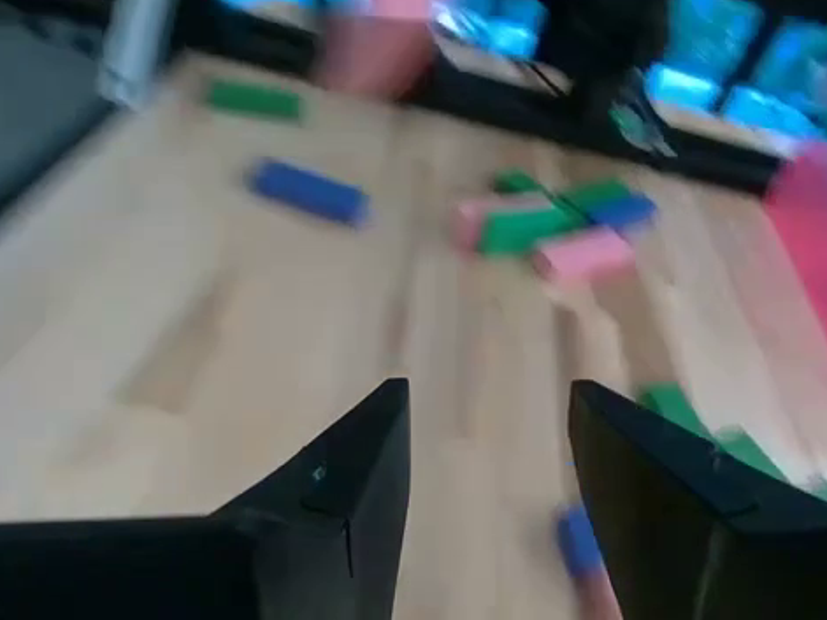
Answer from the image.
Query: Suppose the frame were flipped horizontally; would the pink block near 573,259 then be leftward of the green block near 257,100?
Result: Yes
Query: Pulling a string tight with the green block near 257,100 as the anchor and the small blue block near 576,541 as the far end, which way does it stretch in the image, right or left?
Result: Right
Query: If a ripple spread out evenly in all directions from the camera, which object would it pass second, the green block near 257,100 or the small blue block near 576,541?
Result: The green block
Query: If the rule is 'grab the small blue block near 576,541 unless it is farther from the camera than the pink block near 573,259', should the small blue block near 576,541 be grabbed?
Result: Yes
